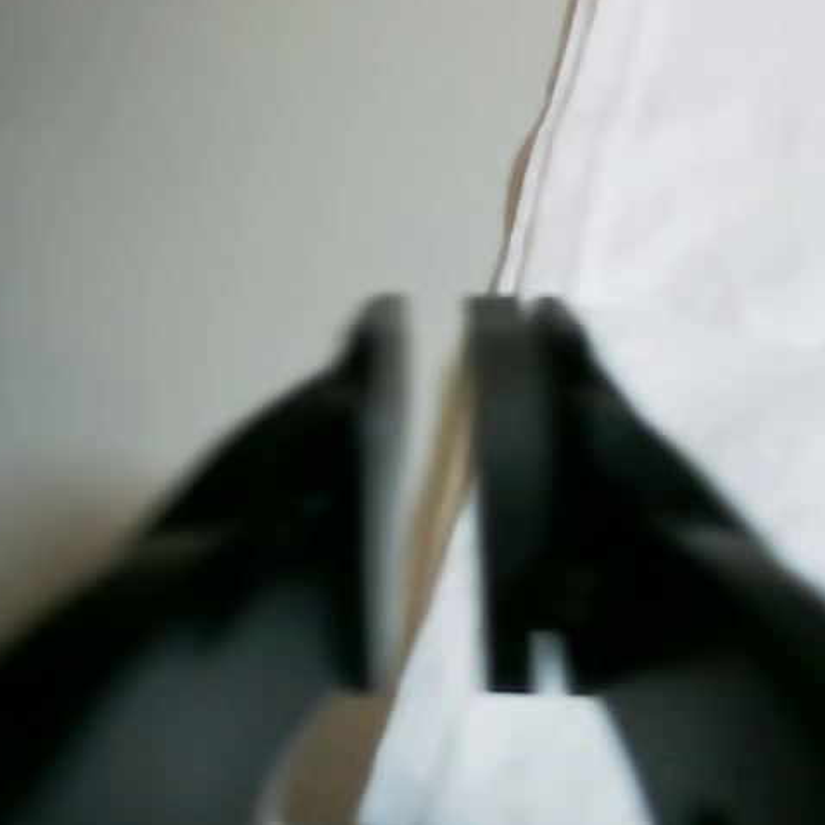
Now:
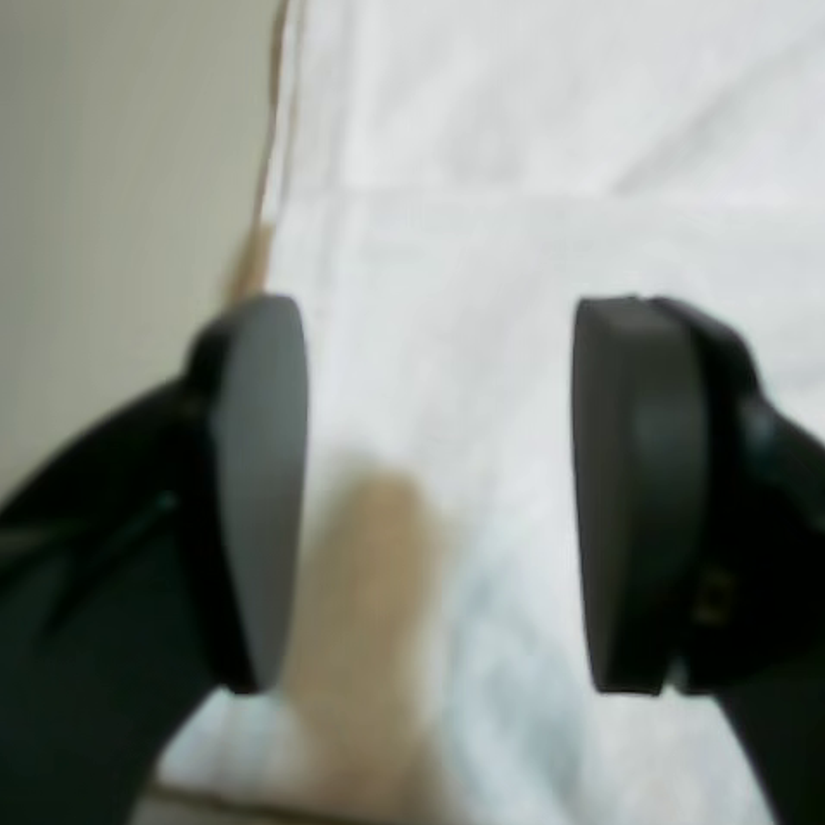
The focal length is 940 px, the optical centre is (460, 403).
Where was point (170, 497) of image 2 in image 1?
on the gripper
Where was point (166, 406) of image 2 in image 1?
on the gripper
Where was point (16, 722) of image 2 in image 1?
on the gripper
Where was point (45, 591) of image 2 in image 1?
on the gripper
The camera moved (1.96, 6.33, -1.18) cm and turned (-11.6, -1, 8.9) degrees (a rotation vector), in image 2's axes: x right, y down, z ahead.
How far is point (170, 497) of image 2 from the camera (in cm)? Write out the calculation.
In image 1: it moves with the camera, so can't triangulate
Estimated depth: about 8.6 cm
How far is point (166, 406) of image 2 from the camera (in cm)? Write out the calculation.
In image 1: it moves with the camera, so can't triangulate
Estimated depth: about 9.1 cm
